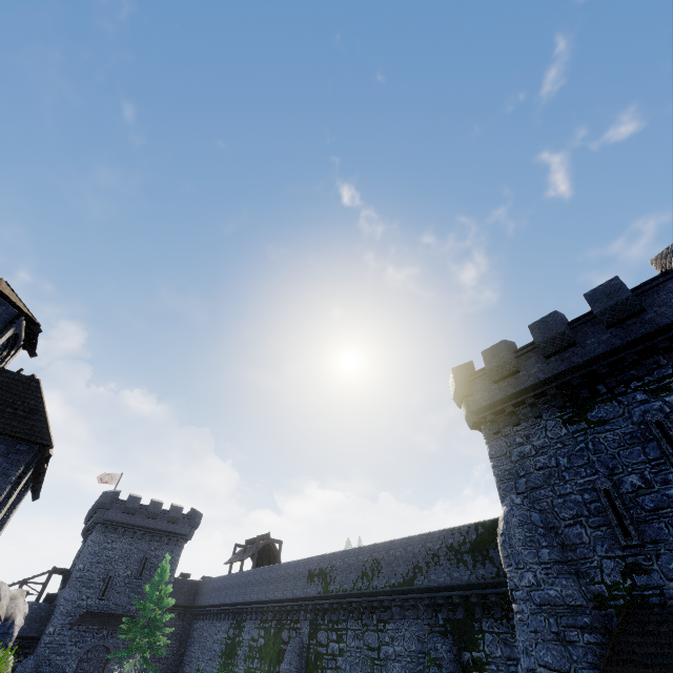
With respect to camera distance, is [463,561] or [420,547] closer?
[463,561]

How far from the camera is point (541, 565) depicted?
466 inches

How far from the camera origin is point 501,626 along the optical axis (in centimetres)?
1502

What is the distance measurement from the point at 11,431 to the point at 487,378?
20.3 meters

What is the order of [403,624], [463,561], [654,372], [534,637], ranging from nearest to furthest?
[534,637] < [654,372] < [463,561] < [403,624]

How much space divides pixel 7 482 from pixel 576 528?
20.3m

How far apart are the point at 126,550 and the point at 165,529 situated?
4.10 metres

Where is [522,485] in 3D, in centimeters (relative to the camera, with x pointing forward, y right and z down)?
(1398, 771, 618)

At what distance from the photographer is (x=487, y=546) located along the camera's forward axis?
16500 mm

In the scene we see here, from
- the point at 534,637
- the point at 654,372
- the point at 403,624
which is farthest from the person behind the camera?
the point at 403,624

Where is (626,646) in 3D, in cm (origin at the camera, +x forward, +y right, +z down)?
(929, 800, 855)

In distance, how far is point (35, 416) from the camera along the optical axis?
13.6 m

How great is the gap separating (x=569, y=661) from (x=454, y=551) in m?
7.82

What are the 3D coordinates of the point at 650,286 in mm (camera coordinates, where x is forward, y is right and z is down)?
(12891, 12025, -1913)

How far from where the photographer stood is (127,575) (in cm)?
3662

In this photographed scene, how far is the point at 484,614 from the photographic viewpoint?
15.7 meters

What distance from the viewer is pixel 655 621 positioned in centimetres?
929

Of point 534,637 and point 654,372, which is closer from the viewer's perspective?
point 534,637

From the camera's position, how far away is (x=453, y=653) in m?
15.8

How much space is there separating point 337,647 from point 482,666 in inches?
420

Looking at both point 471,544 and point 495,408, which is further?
point 471,544

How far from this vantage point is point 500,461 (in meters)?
15.2

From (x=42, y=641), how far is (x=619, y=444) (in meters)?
48.2
